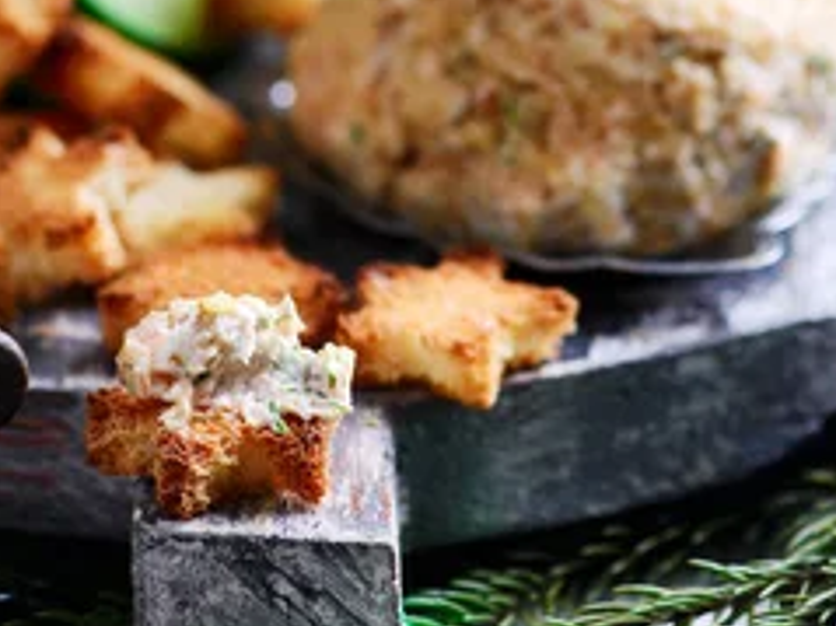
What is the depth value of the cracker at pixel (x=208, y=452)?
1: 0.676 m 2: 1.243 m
1: 0.676 m
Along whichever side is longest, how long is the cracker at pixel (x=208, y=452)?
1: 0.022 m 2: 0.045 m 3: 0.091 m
2: 0.045 m
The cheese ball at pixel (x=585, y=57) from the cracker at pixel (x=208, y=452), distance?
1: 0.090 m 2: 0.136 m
2: 0.136 m
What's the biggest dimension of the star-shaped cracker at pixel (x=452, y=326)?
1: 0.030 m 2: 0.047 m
2: 0.047 m
